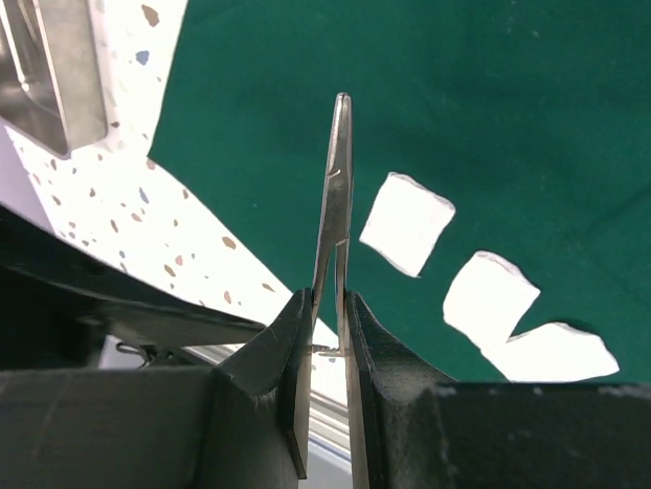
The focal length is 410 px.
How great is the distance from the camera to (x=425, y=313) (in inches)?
12.39

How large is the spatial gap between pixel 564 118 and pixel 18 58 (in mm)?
538

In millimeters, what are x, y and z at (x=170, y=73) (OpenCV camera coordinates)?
(-128, -140, 340)

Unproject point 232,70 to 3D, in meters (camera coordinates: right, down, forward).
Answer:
(-0.068, -0.128, 0.304)

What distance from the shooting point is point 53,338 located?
168 millimetres

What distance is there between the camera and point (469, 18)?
20.6 centimetres

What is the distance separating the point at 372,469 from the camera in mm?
62

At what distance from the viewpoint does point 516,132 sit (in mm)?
219

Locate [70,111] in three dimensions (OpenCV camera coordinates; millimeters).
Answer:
(-236, -123, 383)

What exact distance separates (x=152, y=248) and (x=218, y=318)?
0.361m

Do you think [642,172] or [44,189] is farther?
[44,189]

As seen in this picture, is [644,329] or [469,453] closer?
[469,453]

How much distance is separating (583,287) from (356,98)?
179 mm

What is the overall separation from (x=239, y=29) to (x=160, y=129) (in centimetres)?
14.0

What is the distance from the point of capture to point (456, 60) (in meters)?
0.219

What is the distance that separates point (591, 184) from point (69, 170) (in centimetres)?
55.5

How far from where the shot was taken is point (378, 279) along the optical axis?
12.76 inches

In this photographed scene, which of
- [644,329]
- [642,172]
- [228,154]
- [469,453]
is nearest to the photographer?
[469,453]

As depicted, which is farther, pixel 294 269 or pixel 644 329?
pixel 294 269

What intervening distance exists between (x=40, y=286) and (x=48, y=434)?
148mm

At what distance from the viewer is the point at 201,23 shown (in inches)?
11.74

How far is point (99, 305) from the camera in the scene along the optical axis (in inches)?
6.38

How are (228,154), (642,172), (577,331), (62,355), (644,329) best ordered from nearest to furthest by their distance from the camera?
1. (62,355)
2. (642,172)
3. (644,329)
4. (577,331)
5. (228,154)
